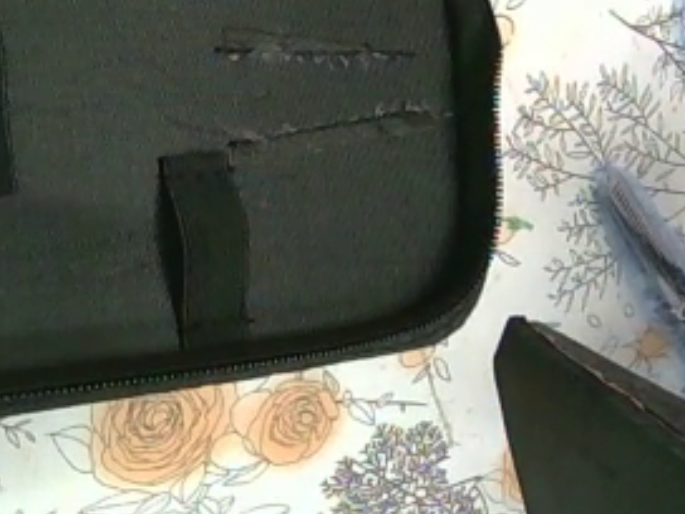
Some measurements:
<question>Give me a length estimate for the strap seen at (200, 200). (in m) Reply in plain English.</question>
<answer>0.041 m end to end.</answer>
<question>How far should the jaws open to grab the strap seen at (200, 200)? (in m) Reply in plain English.</question>
<answer>My estimate is 0.018 m.</answer>
<question>What distance is the black pouch seen at (71, 36) from the camera at? (in m) Reply in plain English.</question>
<answer>Approximately 0.198 m.</answer>
<question>How much distance separates the camera from the strap seen at (200, 200)? (in m) Reply in plain English.</question>
<answer>Its depth is about 0.210 m.</answer>
